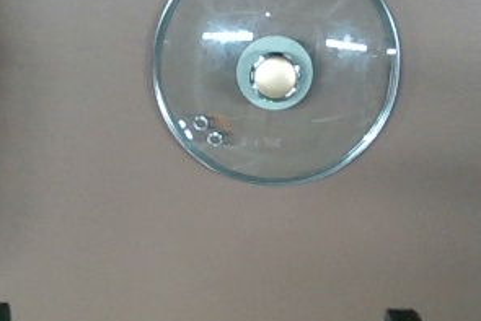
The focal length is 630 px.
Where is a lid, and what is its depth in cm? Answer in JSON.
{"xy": [278, 44], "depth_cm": 58.6}
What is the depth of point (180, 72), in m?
0.627
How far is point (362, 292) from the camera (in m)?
0.664
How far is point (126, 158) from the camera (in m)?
0.647
